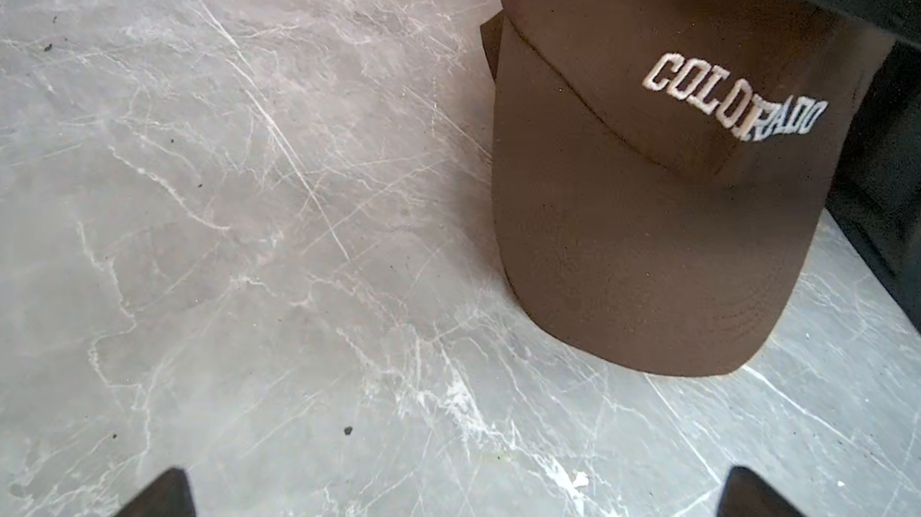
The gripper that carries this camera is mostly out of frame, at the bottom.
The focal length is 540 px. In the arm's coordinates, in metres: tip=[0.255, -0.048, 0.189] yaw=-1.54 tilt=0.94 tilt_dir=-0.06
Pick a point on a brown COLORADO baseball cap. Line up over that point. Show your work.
Brown COLORADO baseball cap: pixel (679, 86)
Where the gripper would land: (413, 485)
Offset right in the image ≈ 0.092 m
Offset up in the image ≈ 0.132 m
Image right, in the arm's axes = (cos(yaw), sin(yaw)) = (cos(-1.54), sin(-1.54)) = (0.031, -1.000)
Image up, in the arm's axes = (-sin(yaw), cos(yaw)) = (1.000, 0.031)
Move = offset right × image right + offset up × image up = 0.092 × (0.031, -1.000) + 0.132 × (1.000, 0.031) = (0.135, -0.088) m
Target = tip + move = (0.255, -0.048) + (0.135, -0.088) = (0.390, -0.136) m
Length of the move = √(0.135² + (-0.088)²) = 0.161 m
Lined up already (within 0.02 m)? 0.161 ≥ 0.02, so no
